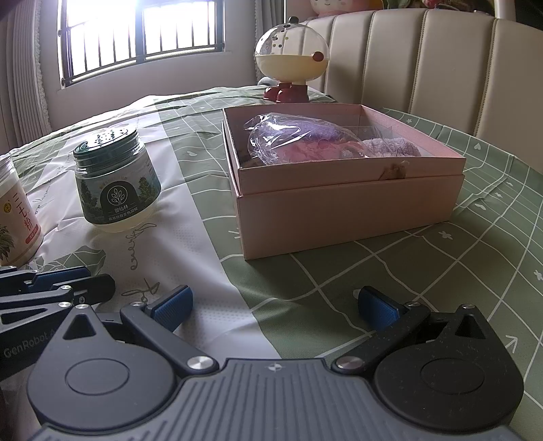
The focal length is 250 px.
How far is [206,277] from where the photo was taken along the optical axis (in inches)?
6.04

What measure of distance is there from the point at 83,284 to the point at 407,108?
65.7cm

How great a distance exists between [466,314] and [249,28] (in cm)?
220.7

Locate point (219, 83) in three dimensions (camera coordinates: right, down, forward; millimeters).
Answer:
(-444, -1170, 1748)

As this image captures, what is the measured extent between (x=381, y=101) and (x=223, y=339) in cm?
66.9

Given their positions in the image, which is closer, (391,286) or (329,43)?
(391,286)

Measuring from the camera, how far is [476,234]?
0.180m

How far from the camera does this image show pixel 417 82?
1.449 ft

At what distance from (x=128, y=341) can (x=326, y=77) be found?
89.7 cm

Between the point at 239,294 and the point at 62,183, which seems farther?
the point at 62,183

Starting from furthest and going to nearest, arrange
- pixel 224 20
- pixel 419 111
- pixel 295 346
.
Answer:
pixel 224 20 → pixel 419 111 → pixel 295 346

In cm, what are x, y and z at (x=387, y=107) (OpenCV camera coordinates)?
(28.9, -31.6, 55.1)

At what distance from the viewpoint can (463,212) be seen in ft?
0.682

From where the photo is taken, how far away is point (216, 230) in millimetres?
194

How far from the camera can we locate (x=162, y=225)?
198 millimetres

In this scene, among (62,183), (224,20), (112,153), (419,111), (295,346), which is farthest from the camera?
(224,20)

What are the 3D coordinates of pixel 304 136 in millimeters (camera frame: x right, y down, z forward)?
(25, -77, 197)

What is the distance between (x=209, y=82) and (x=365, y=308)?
6.811 ft

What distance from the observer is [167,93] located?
1629mm

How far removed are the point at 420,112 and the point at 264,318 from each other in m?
0.569

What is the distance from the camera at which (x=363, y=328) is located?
12.6 centimetres

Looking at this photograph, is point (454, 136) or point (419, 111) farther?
point (419, 111)

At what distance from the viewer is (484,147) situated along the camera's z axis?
33.7 cm
